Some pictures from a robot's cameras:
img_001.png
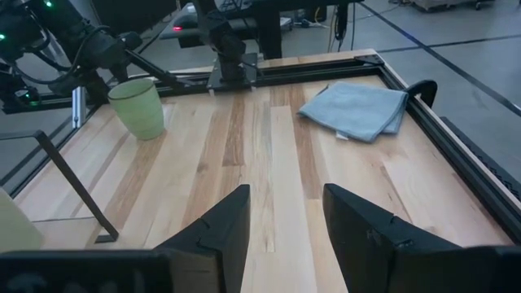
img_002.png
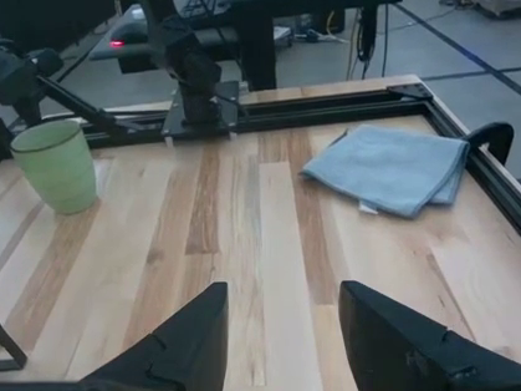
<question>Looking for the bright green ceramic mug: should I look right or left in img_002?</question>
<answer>Left</answer>
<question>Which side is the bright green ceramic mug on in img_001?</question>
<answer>Left</answer>
